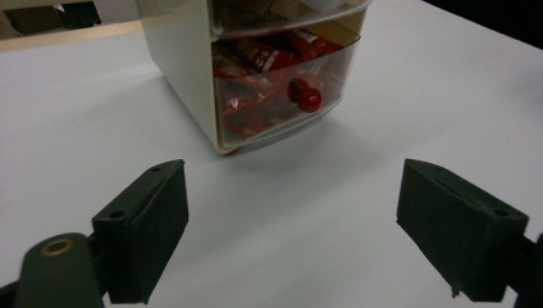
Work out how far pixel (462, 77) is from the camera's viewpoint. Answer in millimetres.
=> Depth: 341 millimetres.
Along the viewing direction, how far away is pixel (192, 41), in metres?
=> The camera is 0.162 metres from pixel (192, 41).
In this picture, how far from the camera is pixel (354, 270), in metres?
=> About 0.171 metres from the camera.
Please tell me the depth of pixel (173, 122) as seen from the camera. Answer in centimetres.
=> Somewhere near 25.2 centimetres.
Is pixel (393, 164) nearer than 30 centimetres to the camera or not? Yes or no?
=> yes
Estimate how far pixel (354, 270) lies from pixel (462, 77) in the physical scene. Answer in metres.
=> It's about 0.302 metres.
